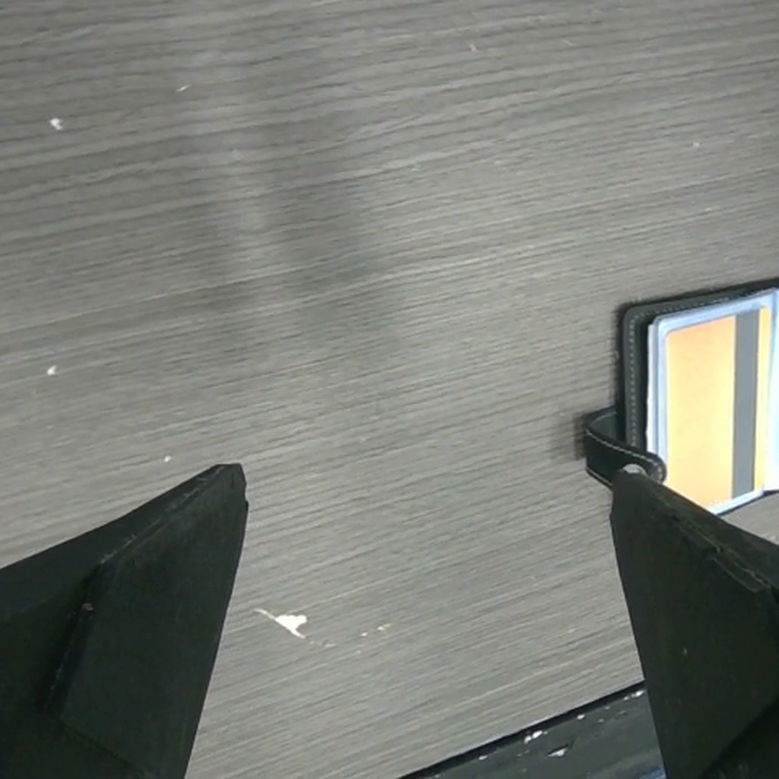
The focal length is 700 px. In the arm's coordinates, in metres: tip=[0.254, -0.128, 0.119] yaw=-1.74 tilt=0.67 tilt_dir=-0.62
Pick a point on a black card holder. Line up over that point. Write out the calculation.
Black card holder: at (612, 426)
Going straight down, the gripper lands at: (327, 364)
Error right in the picture: about 0.117 m
Error up in the picture: about -0.035 m
Picture right, in the arm's axes = (cos(yaw), sin(yaw)) = (cos(-1.74), sin(-1.74)) = (-0.168, -0.986)
Picture up, in the arm's axes = (-sin(yaw), cos(yaw)) = (0.986, -0.168)
Move = error right * picture right + error up * picture up = 0.117 * (-0.168, -0.986) + (-0.035) * (0.986, -0.168) = (-0.054, -0.109) m
Target = tip + move = (0.254, -0.128) + (-0.054, -0.109) = (0.200, -0.237) m
Length of the move = sqrt((-0.054)^2 + (-0.109)^2) = 0.122 m
Lined up before the move (within 0.02 m)? 0.122 >= 0.02, so no
